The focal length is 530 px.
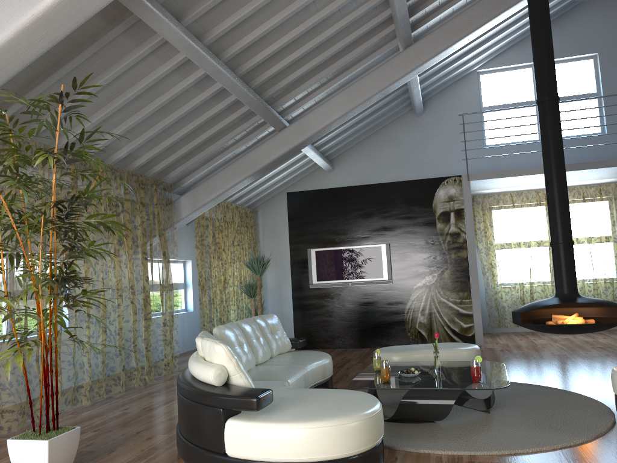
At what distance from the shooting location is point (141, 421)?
4.60 metres

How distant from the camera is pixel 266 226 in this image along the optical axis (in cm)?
1078

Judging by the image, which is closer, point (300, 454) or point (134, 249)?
point (300, 454)

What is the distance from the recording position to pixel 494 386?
149 inches

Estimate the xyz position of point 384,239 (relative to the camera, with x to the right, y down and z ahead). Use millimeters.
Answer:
(1210, 129, 8483)

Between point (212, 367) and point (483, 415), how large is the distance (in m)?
2.19

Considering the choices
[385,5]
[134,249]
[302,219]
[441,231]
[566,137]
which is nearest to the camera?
[385,5]

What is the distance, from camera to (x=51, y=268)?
344cm

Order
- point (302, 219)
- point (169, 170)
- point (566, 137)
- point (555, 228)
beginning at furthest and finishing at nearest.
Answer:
point (566, 137), point (302, 219), point (169, 170), point (555, 228)

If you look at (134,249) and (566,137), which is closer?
(566,137)

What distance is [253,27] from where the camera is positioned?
538 cm

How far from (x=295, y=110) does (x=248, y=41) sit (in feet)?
7.09

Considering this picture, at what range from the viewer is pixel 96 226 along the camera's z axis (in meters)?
3.36

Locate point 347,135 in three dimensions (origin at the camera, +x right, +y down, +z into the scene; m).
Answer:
(0.72, -1.77, 9.86)

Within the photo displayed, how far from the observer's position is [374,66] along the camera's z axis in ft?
25.3

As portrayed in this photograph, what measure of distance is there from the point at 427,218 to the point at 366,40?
2.92 m

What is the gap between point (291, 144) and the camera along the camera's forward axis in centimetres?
730

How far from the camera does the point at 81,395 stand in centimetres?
816

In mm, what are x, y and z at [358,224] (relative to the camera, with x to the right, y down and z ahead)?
(801, -112, 8610)

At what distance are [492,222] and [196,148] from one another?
10.0 metres

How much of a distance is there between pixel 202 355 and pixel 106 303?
655 centimetres

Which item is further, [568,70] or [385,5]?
[568,70]

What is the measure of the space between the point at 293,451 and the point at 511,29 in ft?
27.6
